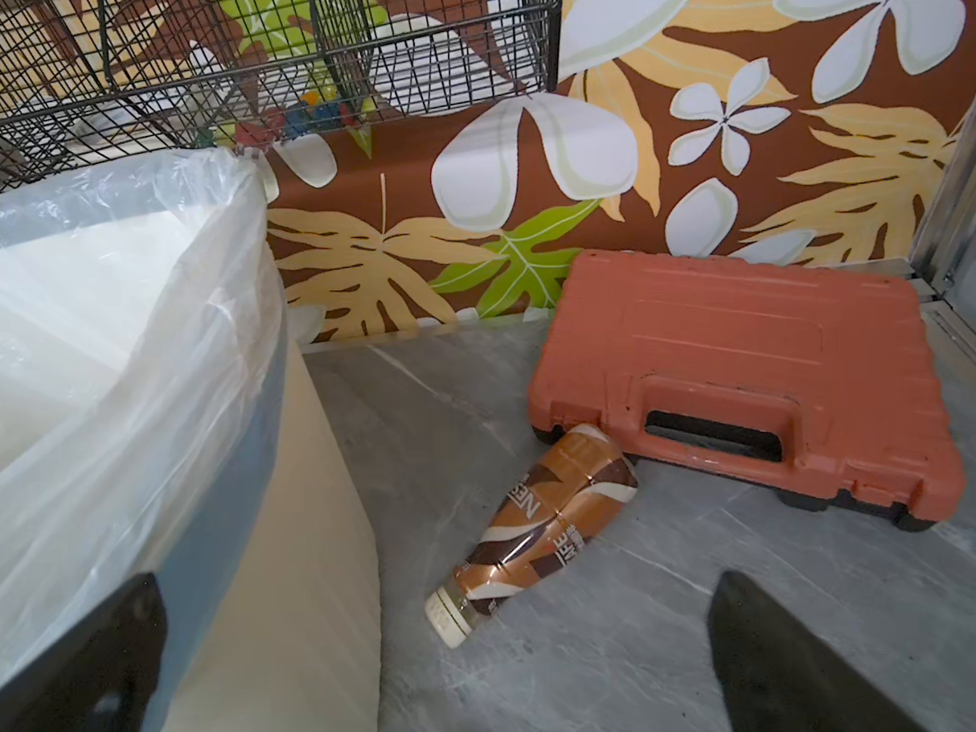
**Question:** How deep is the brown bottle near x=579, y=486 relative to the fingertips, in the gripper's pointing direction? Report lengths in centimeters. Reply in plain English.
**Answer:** For the fingertips to be even with the brown bottle near x=579, y=486, the arm must advance 20.4 centimeters.

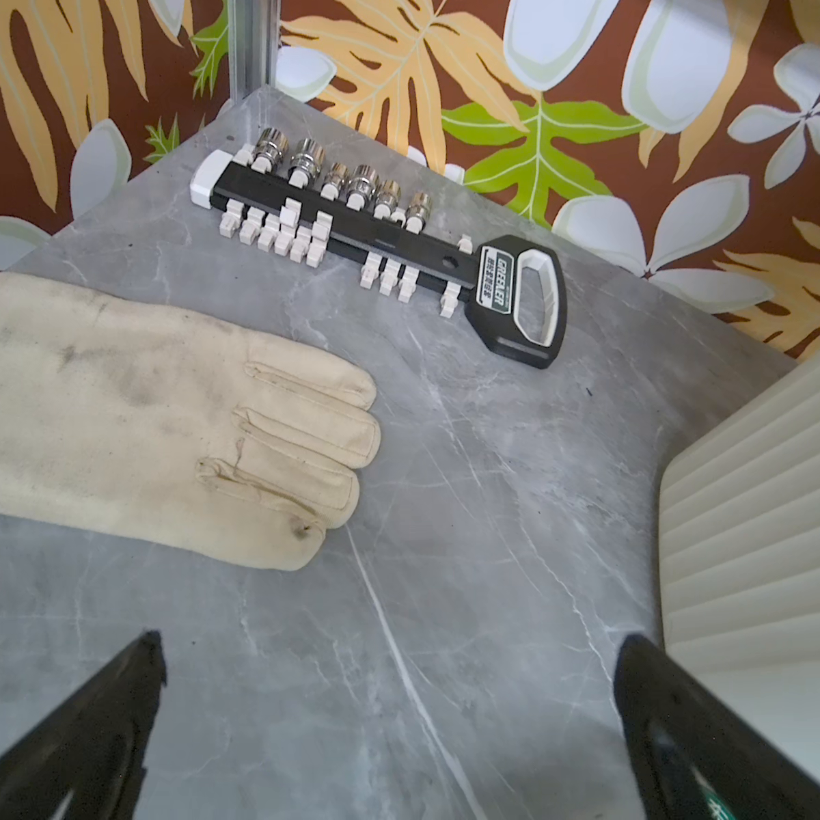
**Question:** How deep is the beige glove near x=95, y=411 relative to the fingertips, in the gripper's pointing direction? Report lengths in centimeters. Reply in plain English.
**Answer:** For the fingertips to be even with the beige glove near x=95, y=411, the arm must advance 16.3 centimeters.

